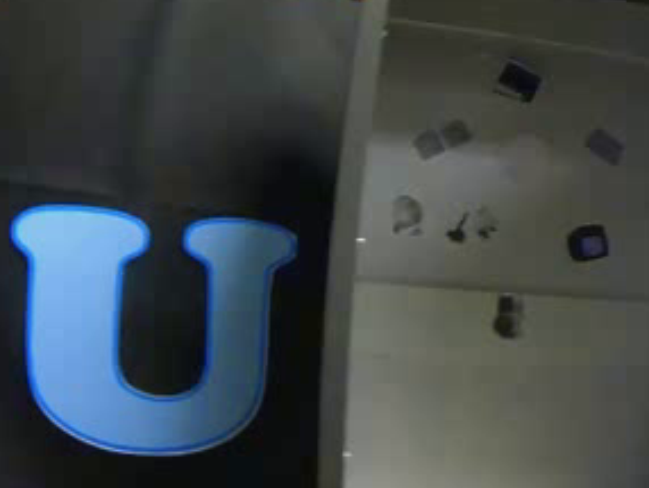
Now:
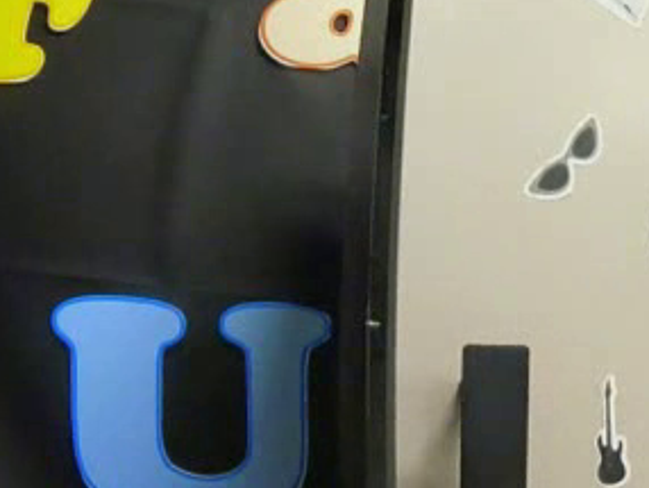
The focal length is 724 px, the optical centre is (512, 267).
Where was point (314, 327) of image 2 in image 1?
[280, 246]
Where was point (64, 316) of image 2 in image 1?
[25, 227]
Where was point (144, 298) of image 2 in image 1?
[107, 210]
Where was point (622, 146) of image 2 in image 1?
moved
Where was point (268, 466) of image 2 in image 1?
[225, 387]
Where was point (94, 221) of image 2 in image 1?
[61, 130]
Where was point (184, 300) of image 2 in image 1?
[149, 213]
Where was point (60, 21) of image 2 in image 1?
out of view
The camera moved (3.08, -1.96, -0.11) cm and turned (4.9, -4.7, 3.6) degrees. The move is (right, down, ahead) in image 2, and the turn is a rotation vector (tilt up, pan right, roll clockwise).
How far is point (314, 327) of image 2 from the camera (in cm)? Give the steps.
Match in image 1: (280, 246)
Lens distortion: too large to triangulate
Depth ≈ 80.8 cm
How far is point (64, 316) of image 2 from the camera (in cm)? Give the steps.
Match in image 1: (25, 227)
Lens distortion: too large to triangulate
Depth ≈ 71.7 cm
